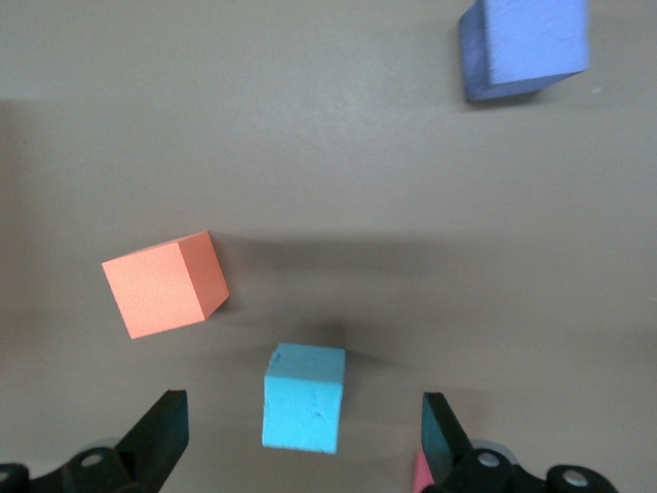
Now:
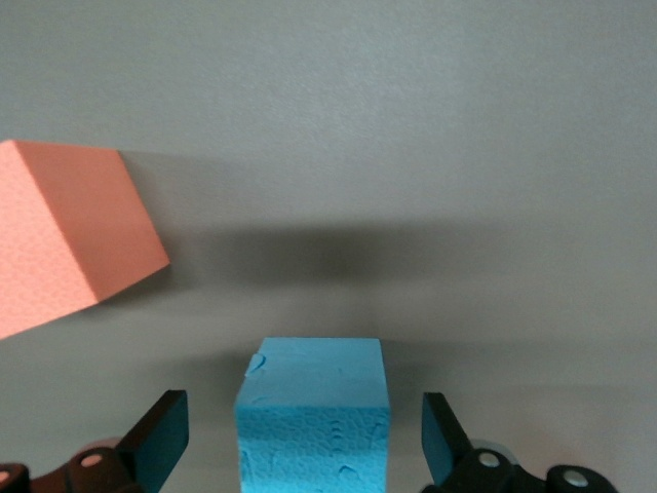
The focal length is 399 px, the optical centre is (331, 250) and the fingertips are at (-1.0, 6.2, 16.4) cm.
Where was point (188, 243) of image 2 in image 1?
[241, 284]
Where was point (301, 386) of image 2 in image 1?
[298, 371]
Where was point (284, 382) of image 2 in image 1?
[289, 368]
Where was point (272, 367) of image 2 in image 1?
[283, 359]
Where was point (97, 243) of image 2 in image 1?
[204, 288]
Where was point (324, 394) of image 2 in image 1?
[310, 375]
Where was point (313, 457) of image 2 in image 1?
[302, 406]
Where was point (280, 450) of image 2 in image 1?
[285, 401]
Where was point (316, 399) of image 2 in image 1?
[306, 377]
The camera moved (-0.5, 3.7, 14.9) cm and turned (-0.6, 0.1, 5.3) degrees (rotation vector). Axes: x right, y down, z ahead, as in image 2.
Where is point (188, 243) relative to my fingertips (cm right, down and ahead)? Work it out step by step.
In image 1: (241, 284)
Lens distortion: small
With the camera's turn undone = (241, 284) rotated by (0.6, -0.1, -5.3) degrees = (244, 288)
Shift in x = 244 − 188 = 56 px
Pixels from centre = 244 − 331 = -87 px
Depth = (focal length × move right − pixels from centre × move ahead) / shift = (399 × (-0.5) − (-87) × 14.9) / 56 = (-199.5 − (-1296.3)) / 56 = 1096.8 / 56 = 19.6 cm
Right of the camera = (x − centre x) × depth / focal length = (188 − 331) × 19.6 / 399 = -7.0 cm
Down from the camera = (y − centre y) × depth / focal length = (243 − 250) × 19.6 / 399 = -0.3 cm
Offset = (right, down, depth) − fingertips = (-7.0, -0.3, 19.6) − (-1.0, 6.2, 16.4) = (-6.0, -6.5, 3.2) cm
Between the fingers? no
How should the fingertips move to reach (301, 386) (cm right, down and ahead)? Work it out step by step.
In image 1: (298, 371)
Lens distortion: small
With the camera's turn undone = (298, 371) rotated by (0.6, -0.1, -5.3) degrees = (308, 369)
Shift in y = 369 − 386 = -17 px
Pixels from centre = 369 − 250 = 119 px
Depth = (focal length × move down − pixels from centre × move ahead) / shift = (399 × 3.7 − 119 × 14.9) / (-17) = (1476.3 − 1773.1) / (-17) = -296.8 / (-17) = 17.5 cm
Right of the camera = (x − centre x) × depth / focal length = (301 − 331) × 17.5 / 399 = -1.3 cm
Down from the camera = (y − centre y) × depth / focal length = (386 − 250) × 17.5 / 399 = 6.0 cm
Offset = (right, down, depth) − fingertips = (-1.3, 6.0, 17.5) − (-1.0, 6.2, 16.4) = (-0.3, -0.2, 1.1) cm
Between the fingers? maybe
